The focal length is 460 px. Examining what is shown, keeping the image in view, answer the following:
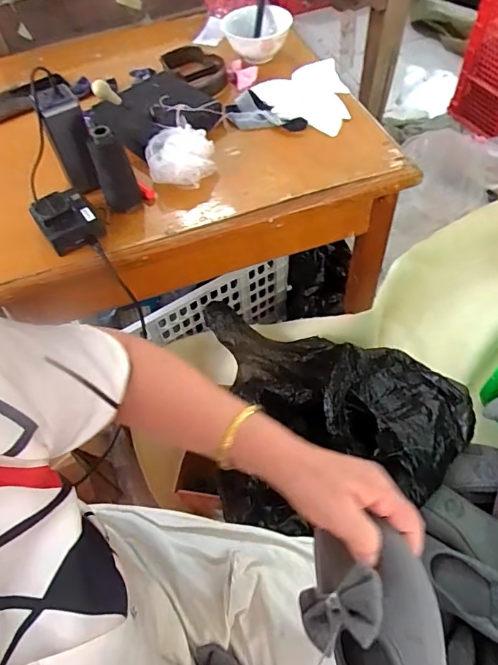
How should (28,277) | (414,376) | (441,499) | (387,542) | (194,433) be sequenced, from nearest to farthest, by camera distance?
(387,542), (194,433), (28,277), (441,499), (414,376)

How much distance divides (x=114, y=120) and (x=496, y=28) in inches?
50.61

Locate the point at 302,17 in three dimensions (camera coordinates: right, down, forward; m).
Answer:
(0.127, -0.744, 1.096)

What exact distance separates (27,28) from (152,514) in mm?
982

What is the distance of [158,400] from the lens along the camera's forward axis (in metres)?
0.409

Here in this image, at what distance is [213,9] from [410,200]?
69.6 centimetres

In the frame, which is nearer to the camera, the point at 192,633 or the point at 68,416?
the point at 68,416

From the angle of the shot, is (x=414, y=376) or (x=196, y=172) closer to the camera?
(x=196, y=172)

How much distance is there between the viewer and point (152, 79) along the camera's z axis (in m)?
0.783

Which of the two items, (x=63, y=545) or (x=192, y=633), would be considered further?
(x=192, y=633)

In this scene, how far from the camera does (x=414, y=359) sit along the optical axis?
36.34 inches

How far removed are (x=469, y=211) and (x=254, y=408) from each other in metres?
1.150

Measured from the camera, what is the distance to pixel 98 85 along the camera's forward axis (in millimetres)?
703

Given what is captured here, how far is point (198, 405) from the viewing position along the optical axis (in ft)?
1.344

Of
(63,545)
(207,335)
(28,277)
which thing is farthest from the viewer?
(207,335)

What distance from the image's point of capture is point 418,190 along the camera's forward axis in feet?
4.331

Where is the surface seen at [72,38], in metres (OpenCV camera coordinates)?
(-0.377, -0.629, 0.993)

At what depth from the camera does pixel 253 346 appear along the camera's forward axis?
0.955 metres

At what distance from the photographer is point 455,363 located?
3.641ft

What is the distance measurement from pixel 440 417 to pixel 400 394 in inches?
3.30

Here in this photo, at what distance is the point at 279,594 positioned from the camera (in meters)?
0.486

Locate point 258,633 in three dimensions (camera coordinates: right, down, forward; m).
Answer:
(0.010, 0.306, 0.472)

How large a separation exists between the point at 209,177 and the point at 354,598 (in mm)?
544
